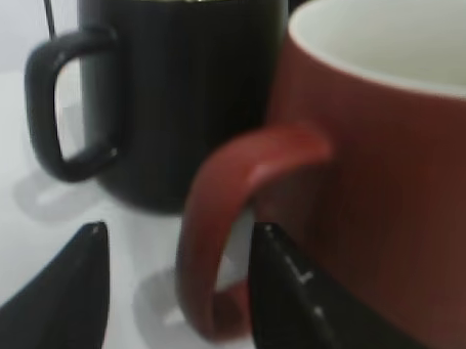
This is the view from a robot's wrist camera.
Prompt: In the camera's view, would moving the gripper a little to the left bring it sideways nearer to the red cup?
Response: no

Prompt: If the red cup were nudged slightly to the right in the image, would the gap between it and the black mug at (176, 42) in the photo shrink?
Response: no

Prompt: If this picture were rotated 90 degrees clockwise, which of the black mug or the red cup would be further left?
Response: the red cup

